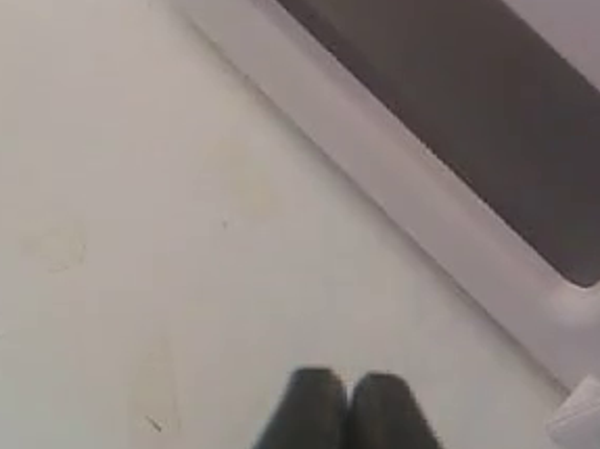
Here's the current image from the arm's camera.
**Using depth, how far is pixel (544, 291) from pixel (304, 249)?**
About 12.6cm

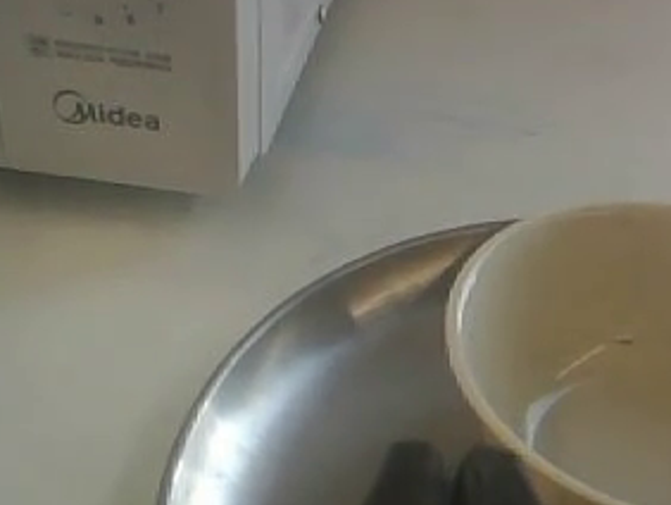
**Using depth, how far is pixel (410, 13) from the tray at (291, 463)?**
About 31.5cm

